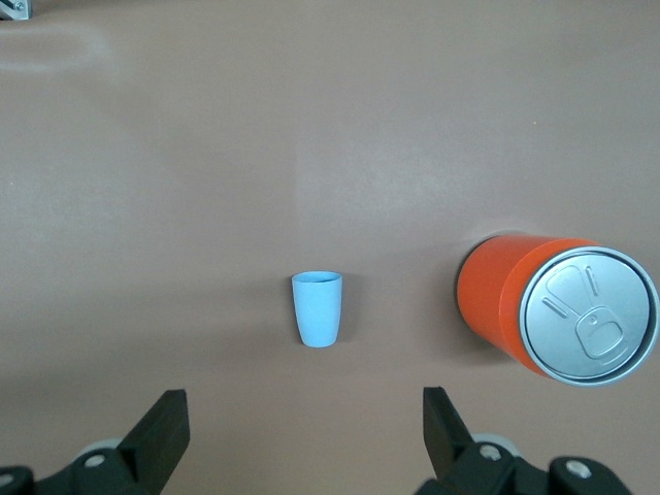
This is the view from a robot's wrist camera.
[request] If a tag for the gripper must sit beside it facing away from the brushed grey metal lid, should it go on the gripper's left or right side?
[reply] Left
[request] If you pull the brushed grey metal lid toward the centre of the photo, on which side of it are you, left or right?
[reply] Left
